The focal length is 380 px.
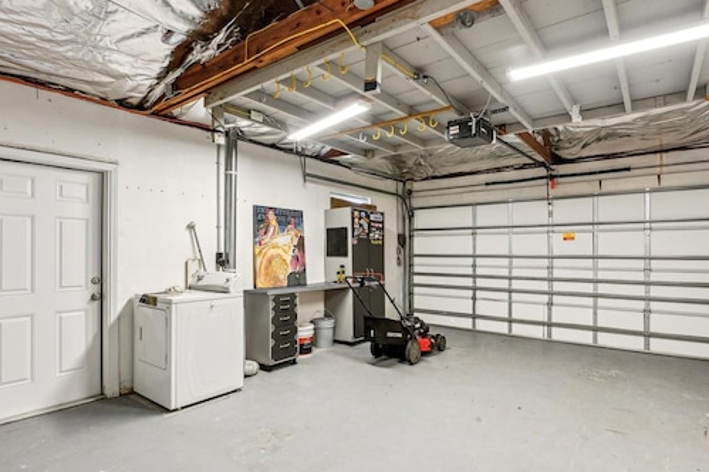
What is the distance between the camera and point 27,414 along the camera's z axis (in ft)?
11.2

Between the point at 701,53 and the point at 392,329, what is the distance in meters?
3.70

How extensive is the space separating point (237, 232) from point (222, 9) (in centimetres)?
288

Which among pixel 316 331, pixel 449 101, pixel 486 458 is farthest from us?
pixel 316 331

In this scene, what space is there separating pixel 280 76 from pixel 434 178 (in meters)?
4.73

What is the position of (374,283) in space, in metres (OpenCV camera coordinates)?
(0.34, 0.74, 5.75)

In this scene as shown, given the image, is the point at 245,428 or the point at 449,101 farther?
the point at 449,101

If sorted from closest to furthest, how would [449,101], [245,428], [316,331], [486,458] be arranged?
1. [486,458]
2. [245,428]
3. [449,101]
4. [316,331]

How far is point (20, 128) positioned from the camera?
342 centimetres

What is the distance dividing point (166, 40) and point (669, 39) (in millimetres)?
3255

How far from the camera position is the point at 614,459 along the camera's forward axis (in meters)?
2.28

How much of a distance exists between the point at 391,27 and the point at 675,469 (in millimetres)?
3280

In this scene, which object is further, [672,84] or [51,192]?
[51,192]

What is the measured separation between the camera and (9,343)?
337 cm

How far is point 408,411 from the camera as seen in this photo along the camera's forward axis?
3.16m

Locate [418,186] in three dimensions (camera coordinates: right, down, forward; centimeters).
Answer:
(131, -96, 740)

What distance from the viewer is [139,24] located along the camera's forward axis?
8.51ft

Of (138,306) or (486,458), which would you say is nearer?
(486,458)

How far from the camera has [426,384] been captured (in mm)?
3795

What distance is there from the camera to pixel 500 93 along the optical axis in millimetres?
3316

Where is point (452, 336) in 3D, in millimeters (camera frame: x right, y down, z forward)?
(1642, 1658, 6013)

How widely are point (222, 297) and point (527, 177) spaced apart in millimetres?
4932

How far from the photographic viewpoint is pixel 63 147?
3622 mm
